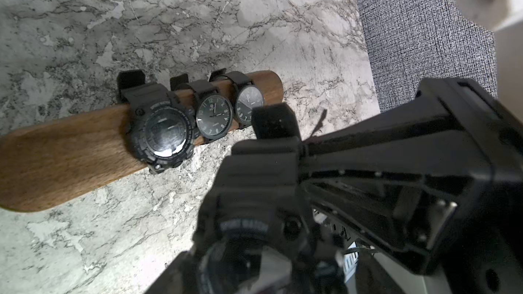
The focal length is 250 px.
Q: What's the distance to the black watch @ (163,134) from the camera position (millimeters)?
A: It's 184 millimeters away.
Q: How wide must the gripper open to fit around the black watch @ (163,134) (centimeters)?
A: Roughly 4.6 centimeters.
